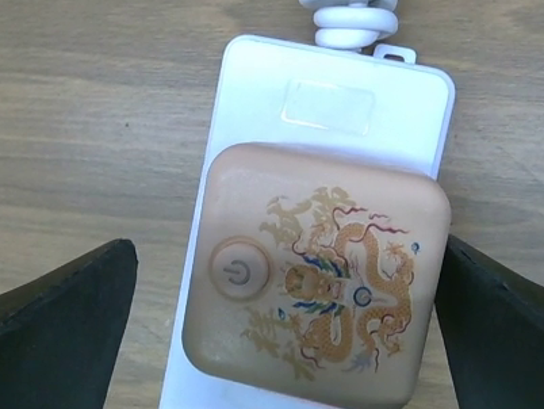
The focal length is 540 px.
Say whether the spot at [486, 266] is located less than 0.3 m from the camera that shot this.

yep

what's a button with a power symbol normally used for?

Turning a device on or off

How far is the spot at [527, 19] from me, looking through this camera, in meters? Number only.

0.186

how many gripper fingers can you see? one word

Two

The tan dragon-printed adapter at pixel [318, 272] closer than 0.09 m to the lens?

nope

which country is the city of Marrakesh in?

Marrakesh is in Morocco.

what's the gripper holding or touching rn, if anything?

It looks to be gripping the rounded square item with artwork printed on top.

